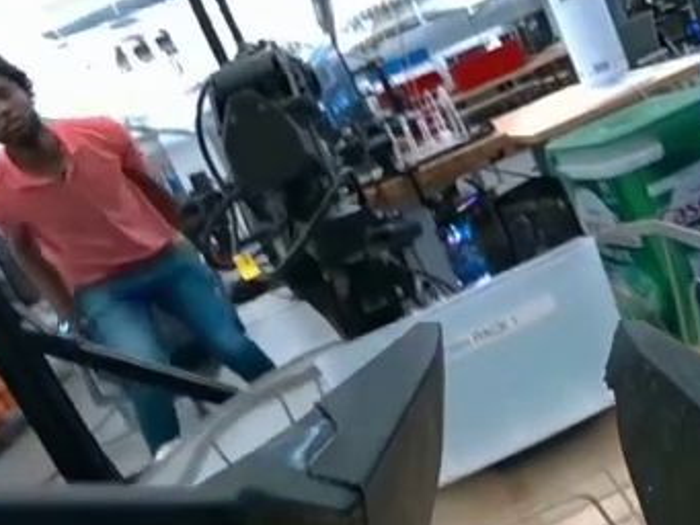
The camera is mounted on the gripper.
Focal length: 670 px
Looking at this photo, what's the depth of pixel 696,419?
70 mm.
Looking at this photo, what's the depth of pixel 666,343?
88 mm.
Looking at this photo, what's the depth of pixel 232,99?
533 mm.
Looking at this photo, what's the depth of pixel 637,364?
88 mm.
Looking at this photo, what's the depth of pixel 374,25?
5057 mm.
